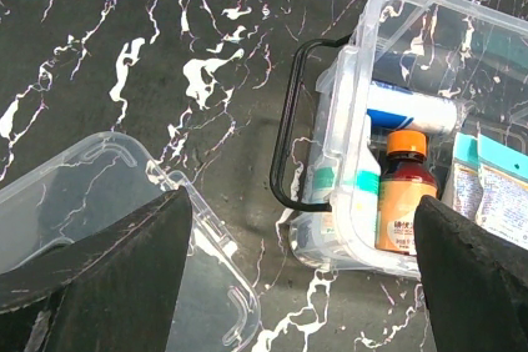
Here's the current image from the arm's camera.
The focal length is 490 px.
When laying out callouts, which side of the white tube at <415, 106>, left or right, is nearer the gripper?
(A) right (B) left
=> (B)
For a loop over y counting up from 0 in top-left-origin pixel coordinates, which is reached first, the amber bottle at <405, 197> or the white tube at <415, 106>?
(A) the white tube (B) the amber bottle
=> (A)
